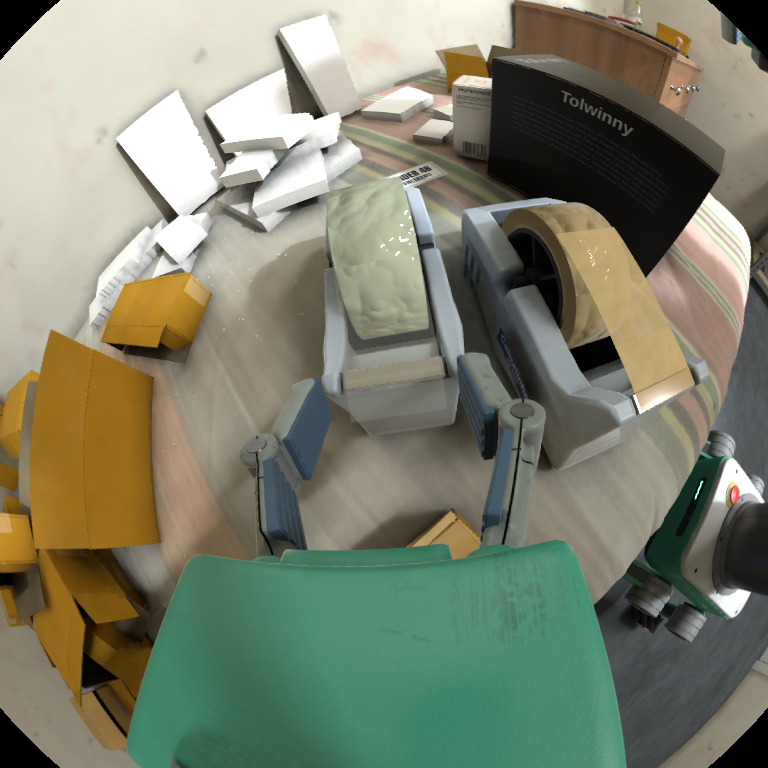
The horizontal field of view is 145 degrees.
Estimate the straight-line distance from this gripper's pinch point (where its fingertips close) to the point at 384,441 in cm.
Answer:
12.4

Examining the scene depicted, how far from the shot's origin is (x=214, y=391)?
0.288 m

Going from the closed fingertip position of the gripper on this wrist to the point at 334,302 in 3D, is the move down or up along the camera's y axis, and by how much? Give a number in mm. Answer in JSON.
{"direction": "up", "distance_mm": 60}

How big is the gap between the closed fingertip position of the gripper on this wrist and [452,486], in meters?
0.132

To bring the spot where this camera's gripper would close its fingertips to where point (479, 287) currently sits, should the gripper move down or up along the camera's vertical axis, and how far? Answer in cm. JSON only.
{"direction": "up", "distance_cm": 9.5}

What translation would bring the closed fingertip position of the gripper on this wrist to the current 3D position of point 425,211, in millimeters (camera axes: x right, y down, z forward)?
(29, -139, 79)

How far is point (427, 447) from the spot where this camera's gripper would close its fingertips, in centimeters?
12.3

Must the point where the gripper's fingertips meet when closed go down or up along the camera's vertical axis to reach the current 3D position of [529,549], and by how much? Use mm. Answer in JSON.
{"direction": "down", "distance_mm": 18}

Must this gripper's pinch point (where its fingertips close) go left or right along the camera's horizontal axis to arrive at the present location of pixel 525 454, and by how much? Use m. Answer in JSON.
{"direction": "right", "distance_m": 0.037}

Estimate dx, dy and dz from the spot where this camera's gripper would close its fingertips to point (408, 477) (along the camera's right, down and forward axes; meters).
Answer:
(0.017, 0.067, 0.105)

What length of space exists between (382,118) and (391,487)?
1.964ft

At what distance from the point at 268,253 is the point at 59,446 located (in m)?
0.322

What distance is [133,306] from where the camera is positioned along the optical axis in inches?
11.64

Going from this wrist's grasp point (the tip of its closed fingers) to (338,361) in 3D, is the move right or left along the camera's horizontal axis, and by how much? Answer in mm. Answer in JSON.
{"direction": "left", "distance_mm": 28}

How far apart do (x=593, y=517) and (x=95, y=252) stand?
838 mm

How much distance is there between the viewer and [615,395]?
11.4cm

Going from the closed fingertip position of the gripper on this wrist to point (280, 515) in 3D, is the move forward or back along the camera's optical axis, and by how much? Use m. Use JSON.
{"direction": "back", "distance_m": 0.055}

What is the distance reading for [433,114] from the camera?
40.0 centimetres

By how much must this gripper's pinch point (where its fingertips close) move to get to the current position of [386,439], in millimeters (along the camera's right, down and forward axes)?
(-1, 38, 118)

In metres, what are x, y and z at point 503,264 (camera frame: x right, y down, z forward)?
(0.079, -0.079, 0.180)
